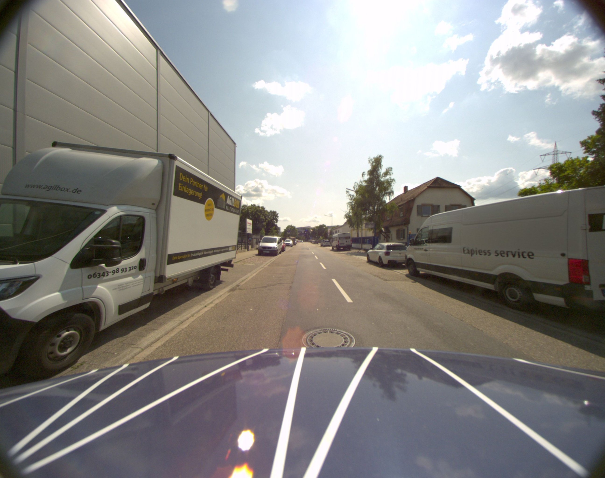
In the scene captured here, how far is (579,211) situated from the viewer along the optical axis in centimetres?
367

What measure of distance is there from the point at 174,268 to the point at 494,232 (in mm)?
7425

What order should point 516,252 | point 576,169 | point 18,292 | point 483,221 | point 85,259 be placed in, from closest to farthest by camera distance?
1. point 18,292
2. point 85,259
3. point 516,252
4. point 483,221
5. point 576,169

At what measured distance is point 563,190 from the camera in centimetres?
1098

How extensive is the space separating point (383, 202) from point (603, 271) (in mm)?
26094

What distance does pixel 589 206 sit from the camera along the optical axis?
3646 millimetres

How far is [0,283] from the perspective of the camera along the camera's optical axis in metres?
2.15

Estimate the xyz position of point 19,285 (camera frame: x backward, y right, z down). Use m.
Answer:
(-2.19, -2.92, 0.45)

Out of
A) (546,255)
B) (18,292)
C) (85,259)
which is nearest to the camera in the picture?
(18,292)

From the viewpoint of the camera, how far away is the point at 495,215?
17.2 feet

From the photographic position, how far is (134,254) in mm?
3421

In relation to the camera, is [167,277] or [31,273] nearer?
[31,273]

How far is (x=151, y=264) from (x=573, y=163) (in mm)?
16580

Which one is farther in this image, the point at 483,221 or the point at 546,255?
the point at 483,221

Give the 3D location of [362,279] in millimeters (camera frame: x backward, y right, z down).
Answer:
(-8854, 2451, 1601)

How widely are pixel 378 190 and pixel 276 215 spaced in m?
52.4

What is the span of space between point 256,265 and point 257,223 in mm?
56678

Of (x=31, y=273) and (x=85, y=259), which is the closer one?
(x=31, y=273)

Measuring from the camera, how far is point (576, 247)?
3.68 m

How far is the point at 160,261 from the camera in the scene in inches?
153

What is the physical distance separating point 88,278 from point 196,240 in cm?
248

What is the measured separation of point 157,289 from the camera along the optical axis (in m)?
3.88

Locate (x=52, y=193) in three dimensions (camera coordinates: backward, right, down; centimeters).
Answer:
(-300, -355, -68)
